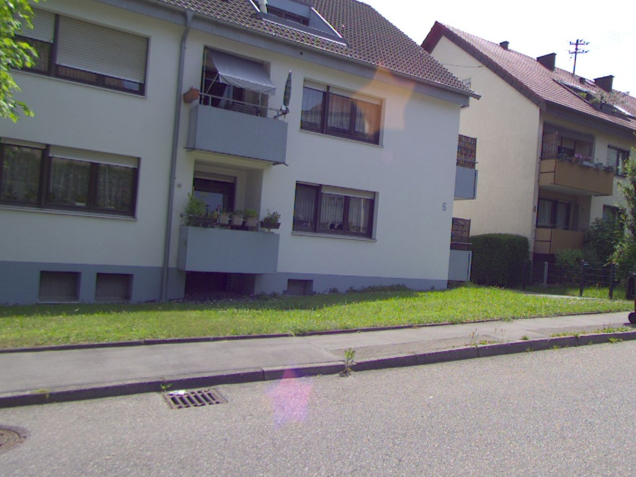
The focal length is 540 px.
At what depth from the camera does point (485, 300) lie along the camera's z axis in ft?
32.0

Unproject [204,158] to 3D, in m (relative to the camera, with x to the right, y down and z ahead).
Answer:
(-2.94, -2.02, 14.43)

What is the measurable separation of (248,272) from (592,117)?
17.0m

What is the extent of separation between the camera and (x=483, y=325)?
25.9 feet

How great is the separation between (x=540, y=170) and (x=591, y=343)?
1523cm

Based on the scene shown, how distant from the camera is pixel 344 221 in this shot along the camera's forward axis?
51.3ft

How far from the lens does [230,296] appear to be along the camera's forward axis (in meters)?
11.1

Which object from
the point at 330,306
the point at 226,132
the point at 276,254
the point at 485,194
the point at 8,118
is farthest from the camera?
the point at 485,194

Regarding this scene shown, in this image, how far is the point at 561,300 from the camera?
33.9 feet

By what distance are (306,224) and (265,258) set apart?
2.08m

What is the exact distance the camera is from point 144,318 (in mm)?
7250

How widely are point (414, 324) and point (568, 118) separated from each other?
18.2 metres

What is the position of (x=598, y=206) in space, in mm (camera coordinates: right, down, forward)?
(12753, -1405, 23660)

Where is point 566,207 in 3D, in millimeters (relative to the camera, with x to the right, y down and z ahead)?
(11257, -1353, 23697)

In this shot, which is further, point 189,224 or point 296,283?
point 296,283

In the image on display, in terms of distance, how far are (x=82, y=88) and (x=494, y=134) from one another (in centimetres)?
1713

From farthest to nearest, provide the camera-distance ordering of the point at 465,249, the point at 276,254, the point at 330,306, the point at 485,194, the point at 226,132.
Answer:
the point at 485,194
the point at 465,249
the point at 276,254
the point at 226,132
the point at 330,306

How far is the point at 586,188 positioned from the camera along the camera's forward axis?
23.0 meters

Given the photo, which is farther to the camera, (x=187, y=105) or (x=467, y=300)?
(x=187, y=105)

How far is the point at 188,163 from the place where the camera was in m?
13.0

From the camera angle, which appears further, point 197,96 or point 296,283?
point 296,283

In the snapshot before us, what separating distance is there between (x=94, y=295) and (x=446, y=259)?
1092cm

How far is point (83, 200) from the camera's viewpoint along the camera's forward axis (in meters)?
12.2
